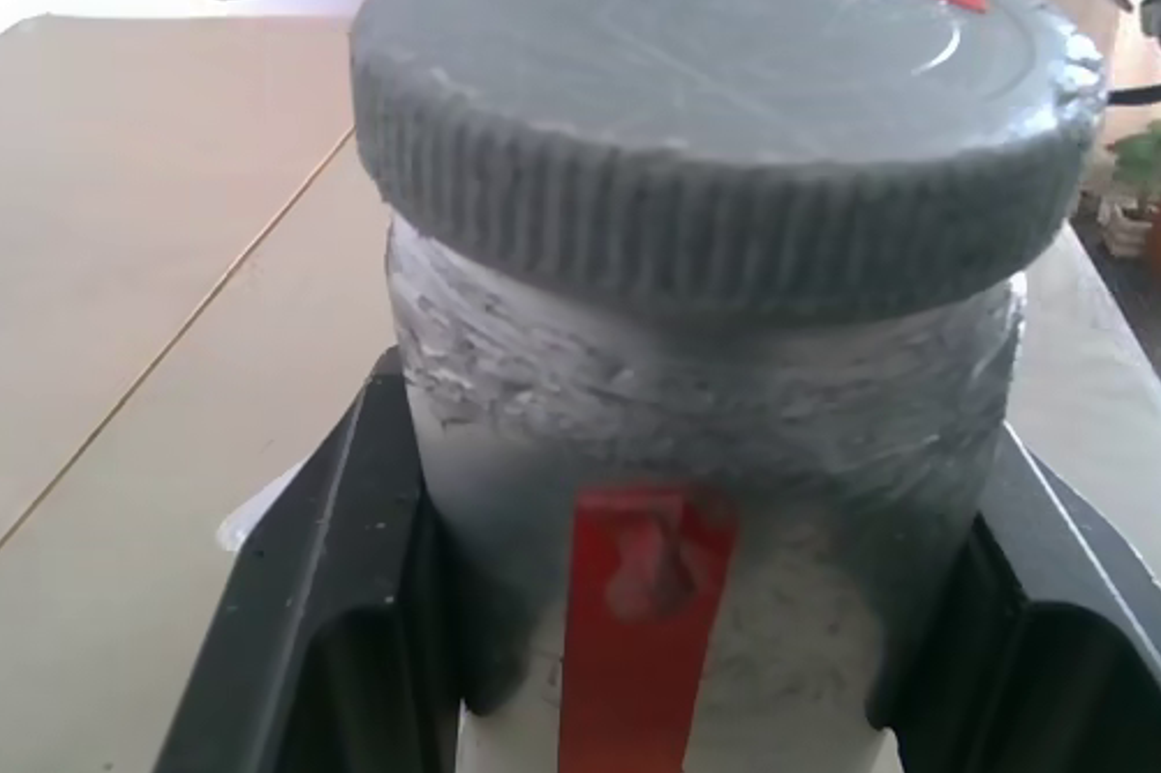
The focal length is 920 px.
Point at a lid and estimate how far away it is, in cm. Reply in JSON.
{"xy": [778, 186], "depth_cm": 5.0}
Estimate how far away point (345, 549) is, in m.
0.062
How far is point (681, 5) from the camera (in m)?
0.062
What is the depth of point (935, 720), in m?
0.069
